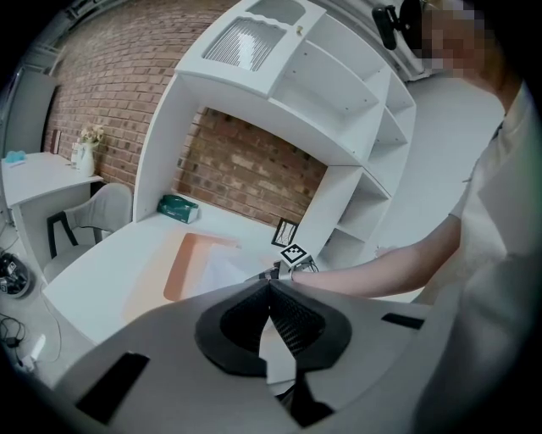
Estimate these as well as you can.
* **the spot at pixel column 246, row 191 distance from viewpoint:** 67.2 centimeters.
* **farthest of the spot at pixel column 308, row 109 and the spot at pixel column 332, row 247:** The spot at pixel column 332, row 247.
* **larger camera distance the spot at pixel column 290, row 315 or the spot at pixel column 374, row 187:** The spot at pixel column 374, row 187.
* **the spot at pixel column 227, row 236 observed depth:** 44.1 centimeters.
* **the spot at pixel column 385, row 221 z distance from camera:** 49.6 centimeters.
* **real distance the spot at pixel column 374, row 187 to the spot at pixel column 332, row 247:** 43.8 centimeters.
